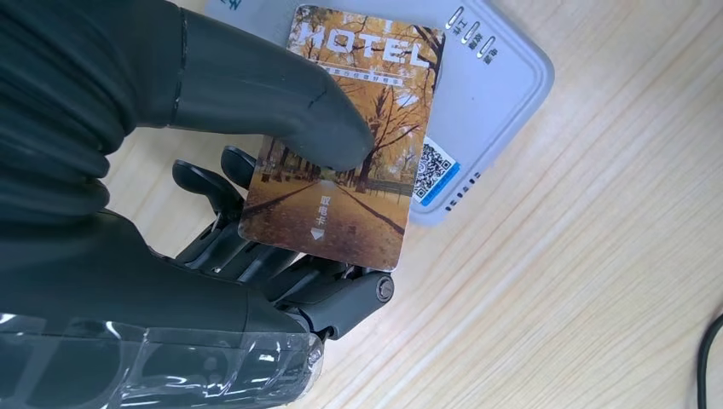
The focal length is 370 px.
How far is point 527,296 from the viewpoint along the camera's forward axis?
215 millimetres

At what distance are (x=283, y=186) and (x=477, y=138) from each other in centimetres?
9.2

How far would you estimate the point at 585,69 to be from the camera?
0.19m

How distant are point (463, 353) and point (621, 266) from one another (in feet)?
0.35

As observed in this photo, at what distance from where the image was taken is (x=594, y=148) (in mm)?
196

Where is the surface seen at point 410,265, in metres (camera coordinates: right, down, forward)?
(0.028, 0.031, 0.207)

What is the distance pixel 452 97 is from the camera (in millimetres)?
164

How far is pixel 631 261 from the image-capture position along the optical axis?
21.3cm

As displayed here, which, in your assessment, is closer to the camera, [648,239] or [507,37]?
[507,37]

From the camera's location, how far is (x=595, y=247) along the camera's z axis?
0.21 meters

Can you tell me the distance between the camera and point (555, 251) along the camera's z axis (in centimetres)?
20.9

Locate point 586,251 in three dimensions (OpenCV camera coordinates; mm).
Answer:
(130, 24, 210)

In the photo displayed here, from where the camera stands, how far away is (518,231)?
0.675 feet

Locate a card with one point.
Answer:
(348, 213)

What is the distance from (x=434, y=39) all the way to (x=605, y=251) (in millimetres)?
160

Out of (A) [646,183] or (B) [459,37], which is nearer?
(B) [459,37]

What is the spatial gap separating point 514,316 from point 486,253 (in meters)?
0.04
